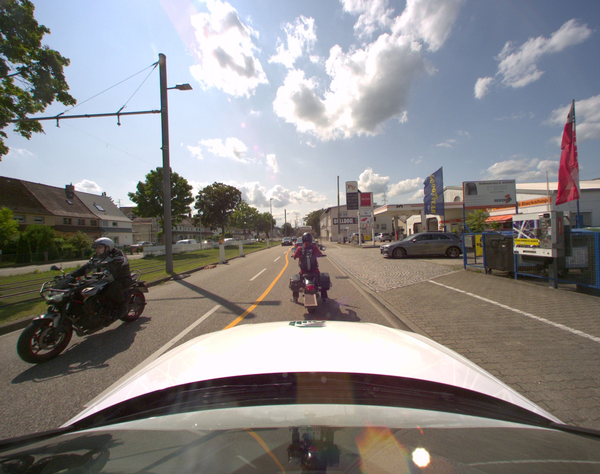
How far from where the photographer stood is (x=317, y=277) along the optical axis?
4.86 metres

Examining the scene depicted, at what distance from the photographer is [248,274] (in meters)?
9.32

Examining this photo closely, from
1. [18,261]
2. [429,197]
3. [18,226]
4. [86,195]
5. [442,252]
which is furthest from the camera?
[86,195]

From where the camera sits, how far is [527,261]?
18.4ft

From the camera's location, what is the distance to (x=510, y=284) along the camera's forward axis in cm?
564

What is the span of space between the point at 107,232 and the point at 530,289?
162 ft

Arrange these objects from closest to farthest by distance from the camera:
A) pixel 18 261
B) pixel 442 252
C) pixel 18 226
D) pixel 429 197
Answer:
1. pixel 442 252
2. pixel 429 197
3. pixel 18 261
4. pixel 18 226

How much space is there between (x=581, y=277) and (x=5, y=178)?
1998 inches

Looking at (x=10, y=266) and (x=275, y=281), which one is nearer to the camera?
(x=275, y=281)

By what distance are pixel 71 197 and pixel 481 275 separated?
169 feet

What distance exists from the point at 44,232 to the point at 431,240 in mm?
31843

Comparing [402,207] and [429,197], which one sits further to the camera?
[402,207]

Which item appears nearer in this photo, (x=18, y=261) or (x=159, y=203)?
(x=18, y=261)

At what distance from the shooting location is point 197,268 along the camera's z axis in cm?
1169

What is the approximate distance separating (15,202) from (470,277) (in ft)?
148

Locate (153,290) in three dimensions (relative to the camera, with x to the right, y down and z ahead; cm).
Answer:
(-318, 115, 474)

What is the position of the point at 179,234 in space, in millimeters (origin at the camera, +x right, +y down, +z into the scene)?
(-32899, -276, 59015)

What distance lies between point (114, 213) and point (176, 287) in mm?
45965

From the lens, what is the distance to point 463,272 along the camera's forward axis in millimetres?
7521

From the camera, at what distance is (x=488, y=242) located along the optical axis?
7.17 meters

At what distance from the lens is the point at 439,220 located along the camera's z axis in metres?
37.4

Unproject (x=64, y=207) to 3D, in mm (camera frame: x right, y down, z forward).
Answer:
(-35115, -4153, 32932)

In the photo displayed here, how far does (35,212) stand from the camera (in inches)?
1106
